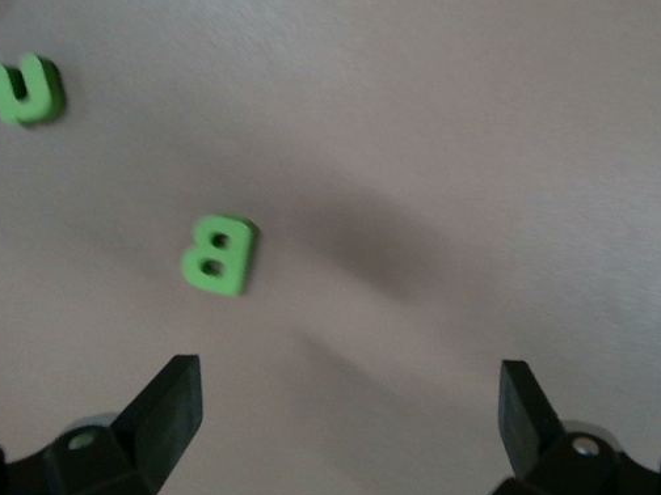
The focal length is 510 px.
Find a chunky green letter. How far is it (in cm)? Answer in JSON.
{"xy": [214, 265], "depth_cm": 21.3}
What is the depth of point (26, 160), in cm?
21.2
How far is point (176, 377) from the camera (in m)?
0.134
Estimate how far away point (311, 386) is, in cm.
22.0
